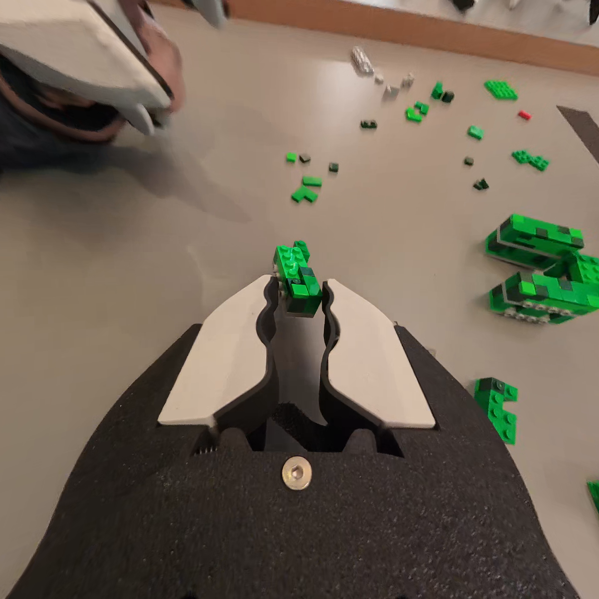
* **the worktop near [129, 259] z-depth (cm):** 16
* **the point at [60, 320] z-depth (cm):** 14
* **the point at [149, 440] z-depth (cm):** 6
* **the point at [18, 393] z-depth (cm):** 13
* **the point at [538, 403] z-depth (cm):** 17
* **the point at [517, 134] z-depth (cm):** 29
